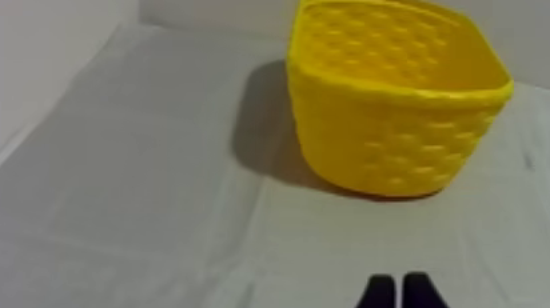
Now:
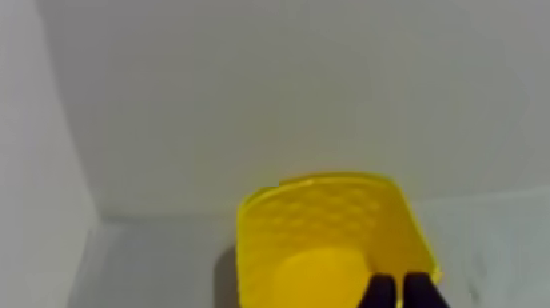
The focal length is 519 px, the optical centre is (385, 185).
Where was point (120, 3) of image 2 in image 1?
out of view
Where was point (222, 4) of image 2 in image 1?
out of view
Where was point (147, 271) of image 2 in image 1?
[173, 66]
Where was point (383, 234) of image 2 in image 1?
[444, 74]
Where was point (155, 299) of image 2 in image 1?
[174, 88]
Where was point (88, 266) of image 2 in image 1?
[110, 52]
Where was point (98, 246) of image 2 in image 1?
[126, 39]
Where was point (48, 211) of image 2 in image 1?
out of view
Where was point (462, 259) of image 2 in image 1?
[517, 130]
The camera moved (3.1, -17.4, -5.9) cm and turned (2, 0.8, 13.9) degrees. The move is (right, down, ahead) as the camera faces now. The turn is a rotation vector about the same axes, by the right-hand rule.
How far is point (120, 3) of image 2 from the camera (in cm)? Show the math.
In image 1: out of view, so can't triangulate
Depth ~ 55.5 cm
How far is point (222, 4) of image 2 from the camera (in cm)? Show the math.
In image 1: out of view, so can't triangulate
Depth ~ 58.0 cm
